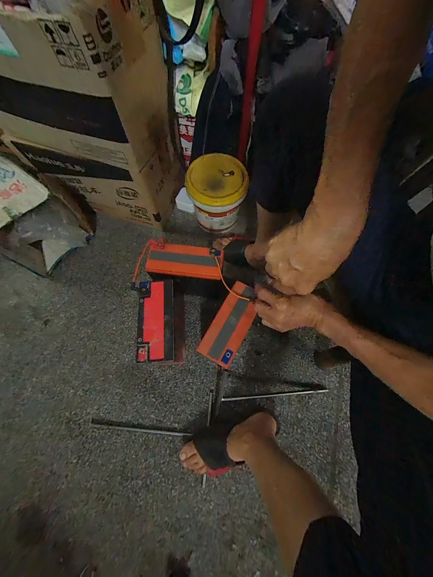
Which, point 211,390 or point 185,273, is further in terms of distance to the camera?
point 211,390

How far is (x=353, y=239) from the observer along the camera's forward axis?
203mm

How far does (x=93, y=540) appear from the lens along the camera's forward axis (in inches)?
19.02

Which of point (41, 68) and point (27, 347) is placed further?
point (27, 347)

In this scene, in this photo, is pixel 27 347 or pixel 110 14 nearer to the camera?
pixel 110 14

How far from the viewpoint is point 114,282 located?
2.206 feet

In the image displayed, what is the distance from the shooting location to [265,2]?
15.64 inches

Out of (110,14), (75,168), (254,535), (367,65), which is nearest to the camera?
(367,65)

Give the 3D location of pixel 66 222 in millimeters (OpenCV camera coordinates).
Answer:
(-439, -192, 620)

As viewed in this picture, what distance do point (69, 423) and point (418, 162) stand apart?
1201 mm

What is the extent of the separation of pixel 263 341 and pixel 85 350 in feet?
1.68

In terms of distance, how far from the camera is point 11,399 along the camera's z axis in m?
0.57

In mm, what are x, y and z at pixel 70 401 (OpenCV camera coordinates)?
(-384, 298, 557)

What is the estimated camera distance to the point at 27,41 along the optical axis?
327mm

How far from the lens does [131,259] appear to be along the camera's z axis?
2.274 ft

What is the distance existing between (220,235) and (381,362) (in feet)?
1.83

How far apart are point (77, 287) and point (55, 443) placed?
0.41 m

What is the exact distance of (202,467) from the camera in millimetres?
478

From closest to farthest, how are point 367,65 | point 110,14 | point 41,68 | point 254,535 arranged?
point 367,65 → point 110,14 → point 41,68 → point 254,535

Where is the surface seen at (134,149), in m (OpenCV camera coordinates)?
(-0.178, -0.302, 0.460)

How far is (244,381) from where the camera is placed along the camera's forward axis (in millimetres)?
564

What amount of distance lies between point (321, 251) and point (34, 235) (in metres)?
0.69

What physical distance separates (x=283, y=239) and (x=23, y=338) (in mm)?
772
